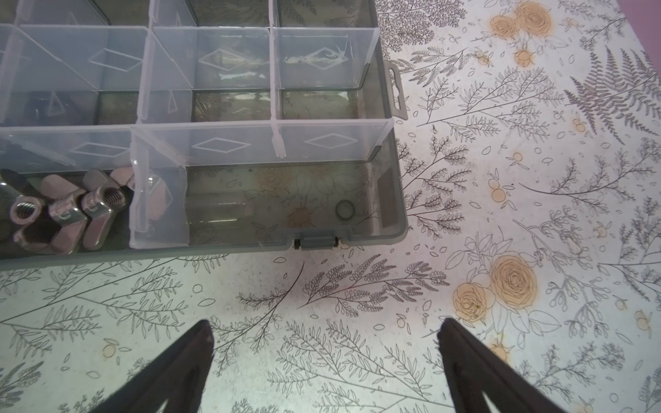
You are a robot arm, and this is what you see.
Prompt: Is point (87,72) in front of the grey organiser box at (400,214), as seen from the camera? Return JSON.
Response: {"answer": false}

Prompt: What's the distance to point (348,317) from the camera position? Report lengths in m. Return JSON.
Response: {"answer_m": 0.167}

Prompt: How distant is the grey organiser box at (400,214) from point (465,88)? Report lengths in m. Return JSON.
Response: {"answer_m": 0.163}

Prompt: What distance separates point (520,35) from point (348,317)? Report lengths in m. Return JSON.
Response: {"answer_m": 0.317}

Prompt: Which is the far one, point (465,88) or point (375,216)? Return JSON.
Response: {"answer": "point (465,88)"}

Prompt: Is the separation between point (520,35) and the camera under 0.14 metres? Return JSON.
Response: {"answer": false}

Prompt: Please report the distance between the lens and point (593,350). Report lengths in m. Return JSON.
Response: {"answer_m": 0.176}

